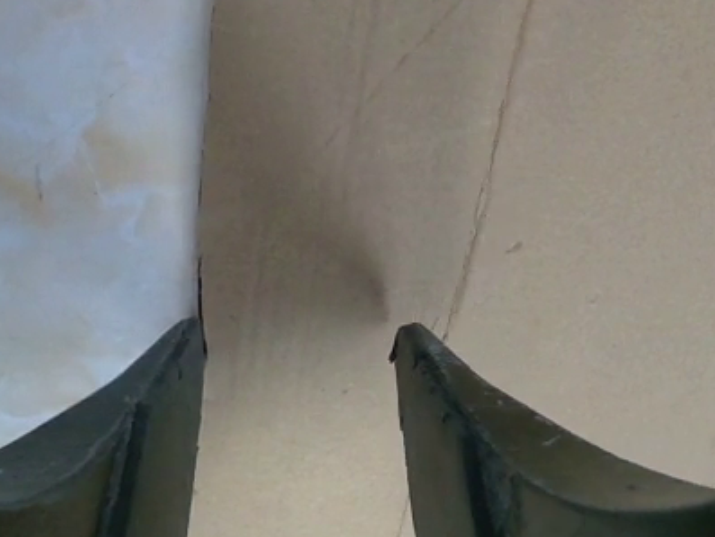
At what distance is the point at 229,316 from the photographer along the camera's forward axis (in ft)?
0.492

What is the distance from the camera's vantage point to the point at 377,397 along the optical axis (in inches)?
6.70

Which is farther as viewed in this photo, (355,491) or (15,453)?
(355,491)

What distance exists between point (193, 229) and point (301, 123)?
0.099 ft

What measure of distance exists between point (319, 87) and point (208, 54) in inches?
0.85

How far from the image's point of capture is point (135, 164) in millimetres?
130

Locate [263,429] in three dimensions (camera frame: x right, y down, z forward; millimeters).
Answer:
(-22, 38, 167)

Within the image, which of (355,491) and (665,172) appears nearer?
(665,172)

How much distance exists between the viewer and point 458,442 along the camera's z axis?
96mm

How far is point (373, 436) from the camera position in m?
0.176

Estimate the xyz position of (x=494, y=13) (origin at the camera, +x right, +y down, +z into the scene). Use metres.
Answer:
(0.026, -0.048, 0.134)

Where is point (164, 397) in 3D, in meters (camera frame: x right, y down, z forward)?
(-0.030, 0.020, 0.106)

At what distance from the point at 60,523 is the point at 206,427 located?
0.336 ft

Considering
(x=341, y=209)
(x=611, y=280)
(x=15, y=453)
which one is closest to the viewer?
(x=15, y=453)

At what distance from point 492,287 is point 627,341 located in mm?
43

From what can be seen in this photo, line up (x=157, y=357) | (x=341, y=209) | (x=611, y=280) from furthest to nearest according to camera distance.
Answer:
1. (x=611, y=280)
2. (x=341, y=209)
3. (x=157, y=357)

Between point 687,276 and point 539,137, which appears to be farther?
point 687,276

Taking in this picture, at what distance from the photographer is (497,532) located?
77mm

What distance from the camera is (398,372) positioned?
158 mm

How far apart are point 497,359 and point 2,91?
12.3cm

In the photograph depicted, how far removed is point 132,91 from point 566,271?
0.104m

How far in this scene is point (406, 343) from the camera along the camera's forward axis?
0.143 m

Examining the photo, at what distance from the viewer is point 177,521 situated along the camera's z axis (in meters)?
0.115
